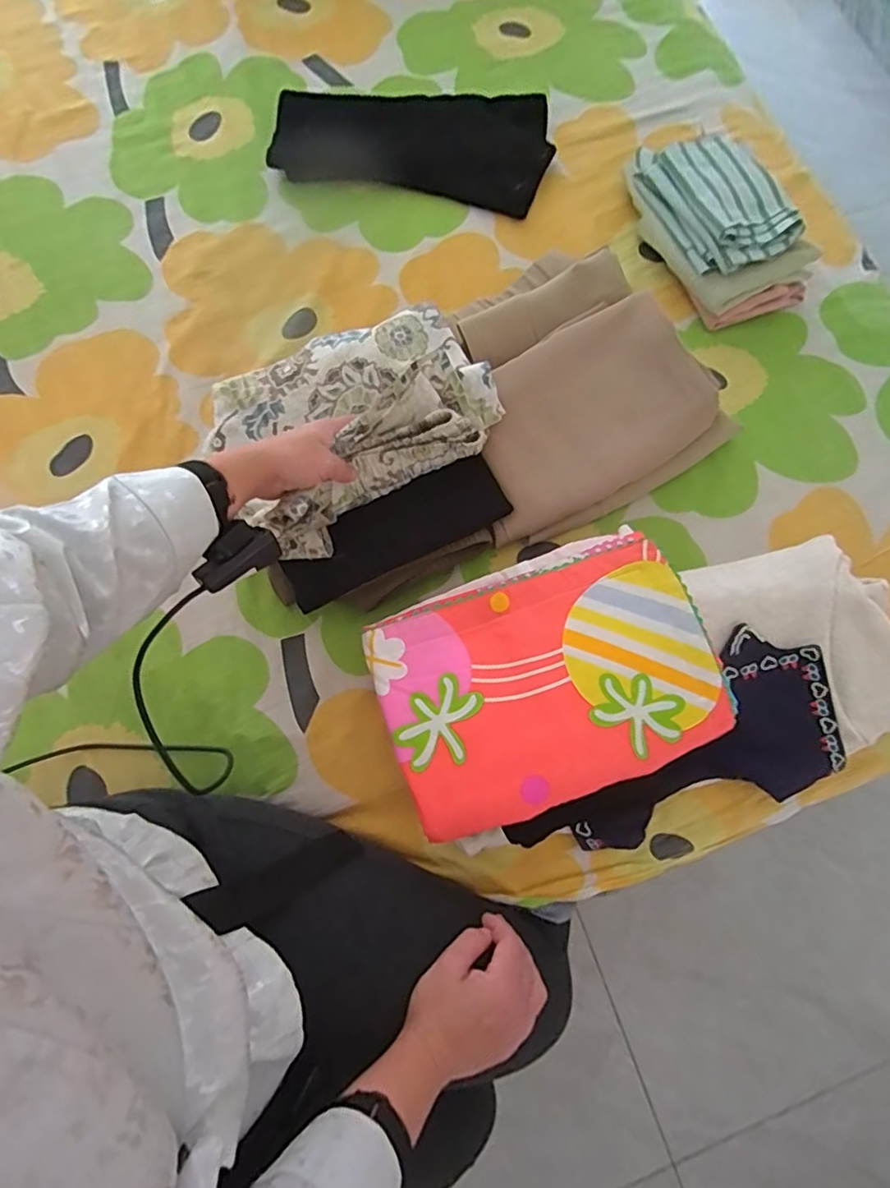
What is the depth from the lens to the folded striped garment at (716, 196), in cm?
70.6
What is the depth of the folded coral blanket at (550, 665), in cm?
54.2
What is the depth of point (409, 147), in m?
0.770
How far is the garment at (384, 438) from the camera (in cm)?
59.9
